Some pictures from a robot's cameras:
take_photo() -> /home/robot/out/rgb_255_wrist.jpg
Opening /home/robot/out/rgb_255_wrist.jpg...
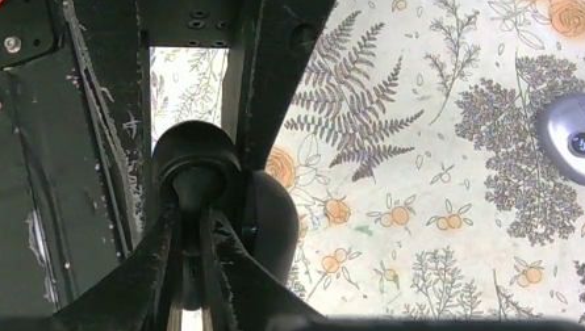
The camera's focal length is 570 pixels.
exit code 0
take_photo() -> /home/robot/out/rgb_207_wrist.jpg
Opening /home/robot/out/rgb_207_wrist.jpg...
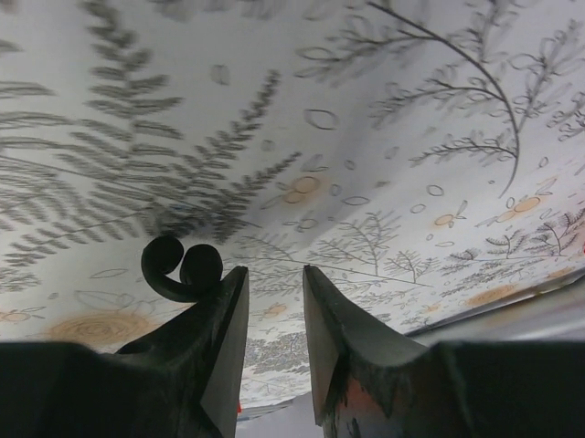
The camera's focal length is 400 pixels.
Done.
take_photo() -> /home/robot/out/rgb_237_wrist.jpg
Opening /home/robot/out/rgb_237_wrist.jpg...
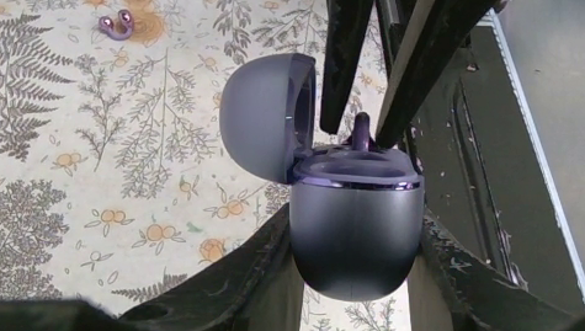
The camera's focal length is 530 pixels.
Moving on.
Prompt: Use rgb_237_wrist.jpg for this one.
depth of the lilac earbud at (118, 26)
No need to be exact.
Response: 0.51m

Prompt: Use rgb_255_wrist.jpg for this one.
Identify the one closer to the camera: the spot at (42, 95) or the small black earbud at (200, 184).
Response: the small black earbud at (200, 184)

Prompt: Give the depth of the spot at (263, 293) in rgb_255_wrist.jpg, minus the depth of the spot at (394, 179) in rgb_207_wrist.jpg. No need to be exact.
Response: -0.04m

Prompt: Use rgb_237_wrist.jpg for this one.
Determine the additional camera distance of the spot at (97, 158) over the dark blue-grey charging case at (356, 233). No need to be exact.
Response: 0.33m

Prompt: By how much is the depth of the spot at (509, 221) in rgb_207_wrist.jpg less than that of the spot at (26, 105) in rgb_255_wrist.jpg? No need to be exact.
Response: 0.25m

